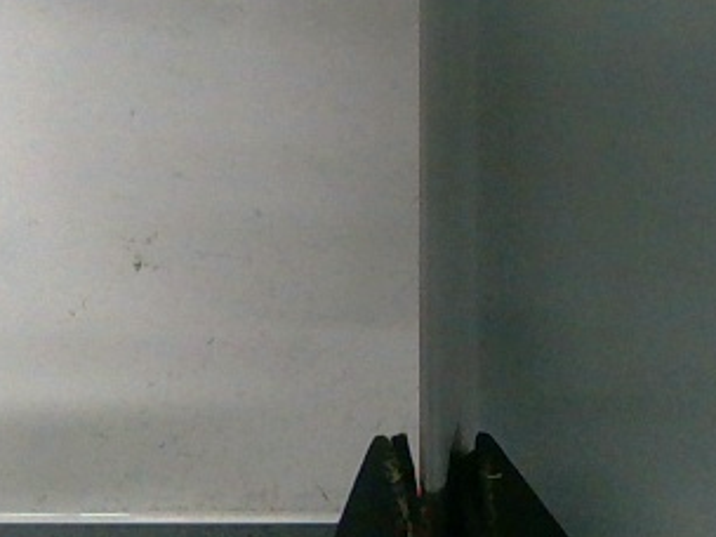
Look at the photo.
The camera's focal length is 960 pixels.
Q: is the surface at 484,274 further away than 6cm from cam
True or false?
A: True
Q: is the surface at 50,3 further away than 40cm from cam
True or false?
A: False
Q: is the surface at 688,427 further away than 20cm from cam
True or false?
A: False
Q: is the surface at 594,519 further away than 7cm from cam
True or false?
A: True
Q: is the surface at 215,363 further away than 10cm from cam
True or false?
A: True
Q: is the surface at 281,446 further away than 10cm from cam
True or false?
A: True
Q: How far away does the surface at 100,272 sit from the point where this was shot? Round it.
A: Maybe 18cm.
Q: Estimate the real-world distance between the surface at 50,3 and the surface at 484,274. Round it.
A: My estimate is 11cm.
